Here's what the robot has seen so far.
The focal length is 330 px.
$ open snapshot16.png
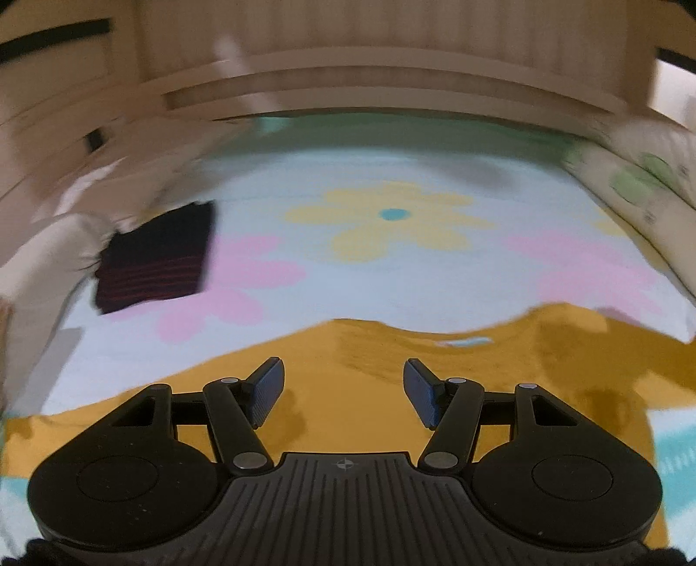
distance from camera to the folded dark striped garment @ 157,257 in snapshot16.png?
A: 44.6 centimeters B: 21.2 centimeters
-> A
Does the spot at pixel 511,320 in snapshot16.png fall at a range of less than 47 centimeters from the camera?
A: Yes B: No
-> A
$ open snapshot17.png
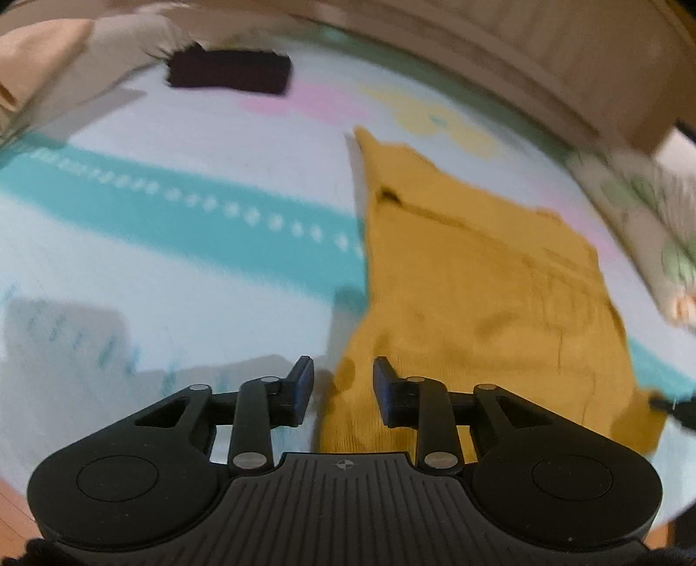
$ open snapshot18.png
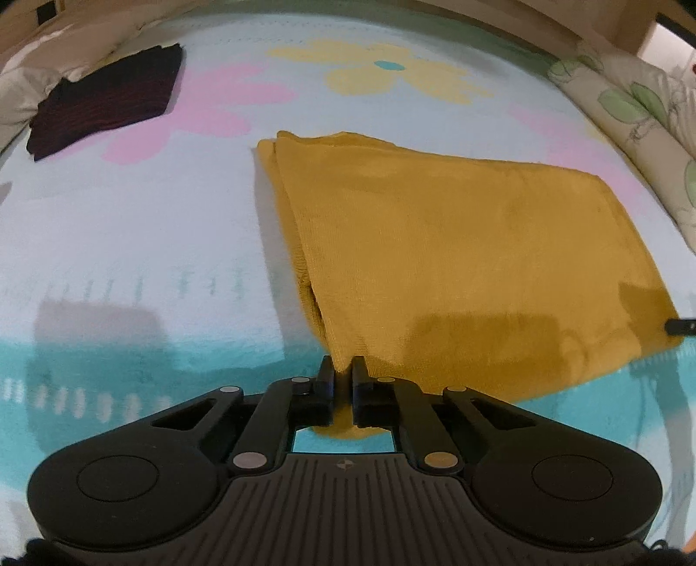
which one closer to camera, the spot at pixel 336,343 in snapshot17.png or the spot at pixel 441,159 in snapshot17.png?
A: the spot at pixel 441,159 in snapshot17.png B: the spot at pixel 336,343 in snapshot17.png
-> B
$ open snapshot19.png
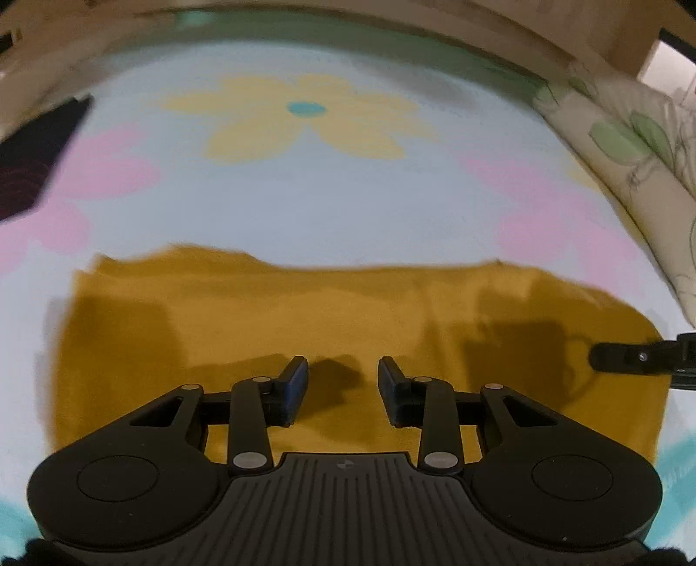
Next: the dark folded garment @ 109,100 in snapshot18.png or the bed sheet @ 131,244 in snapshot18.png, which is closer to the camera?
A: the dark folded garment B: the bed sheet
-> B
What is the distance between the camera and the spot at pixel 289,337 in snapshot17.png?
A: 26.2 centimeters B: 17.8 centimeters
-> B
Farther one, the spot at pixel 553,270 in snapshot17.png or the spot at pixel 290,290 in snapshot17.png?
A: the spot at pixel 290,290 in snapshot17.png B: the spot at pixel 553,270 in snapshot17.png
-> B
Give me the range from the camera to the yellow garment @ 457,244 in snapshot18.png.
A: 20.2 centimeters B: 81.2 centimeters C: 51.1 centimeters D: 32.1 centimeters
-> A
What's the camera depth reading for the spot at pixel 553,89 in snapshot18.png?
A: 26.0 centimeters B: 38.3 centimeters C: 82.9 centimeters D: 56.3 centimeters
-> D
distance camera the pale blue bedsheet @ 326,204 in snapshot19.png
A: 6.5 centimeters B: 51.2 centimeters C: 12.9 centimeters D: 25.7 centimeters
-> D
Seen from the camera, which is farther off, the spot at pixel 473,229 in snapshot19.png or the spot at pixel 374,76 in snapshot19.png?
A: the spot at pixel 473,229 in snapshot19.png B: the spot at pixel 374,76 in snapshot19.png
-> B
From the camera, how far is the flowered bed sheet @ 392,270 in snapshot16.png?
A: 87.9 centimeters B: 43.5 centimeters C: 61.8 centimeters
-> B
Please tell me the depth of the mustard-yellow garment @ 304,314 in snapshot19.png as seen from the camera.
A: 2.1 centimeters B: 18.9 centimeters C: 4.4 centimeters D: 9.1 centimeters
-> B
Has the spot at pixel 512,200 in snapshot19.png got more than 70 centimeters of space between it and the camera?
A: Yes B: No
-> B
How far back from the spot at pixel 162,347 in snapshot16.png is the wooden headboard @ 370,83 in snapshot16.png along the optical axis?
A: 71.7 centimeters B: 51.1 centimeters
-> B
